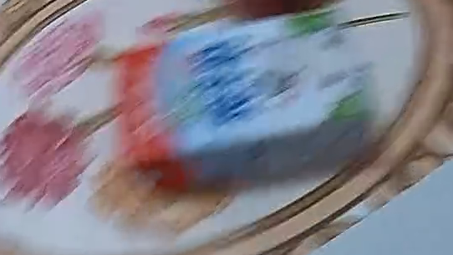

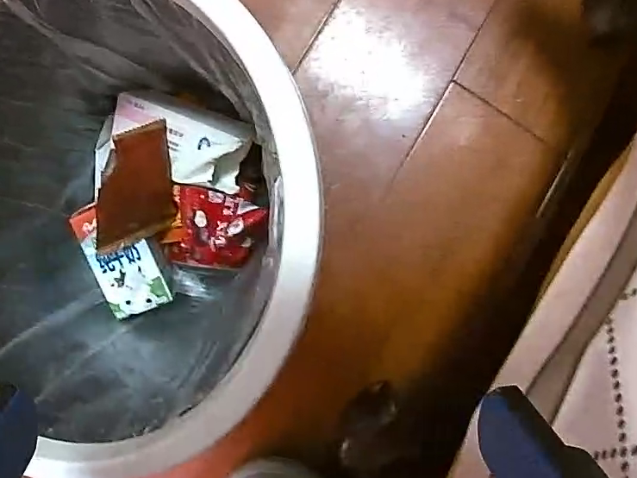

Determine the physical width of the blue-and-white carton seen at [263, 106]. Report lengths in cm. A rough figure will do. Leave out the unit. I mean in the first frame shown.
6
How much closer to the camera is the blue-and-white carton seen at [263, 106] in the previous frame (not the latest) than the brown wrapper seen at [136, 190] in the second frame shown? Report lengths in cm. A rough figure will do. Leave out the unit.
17
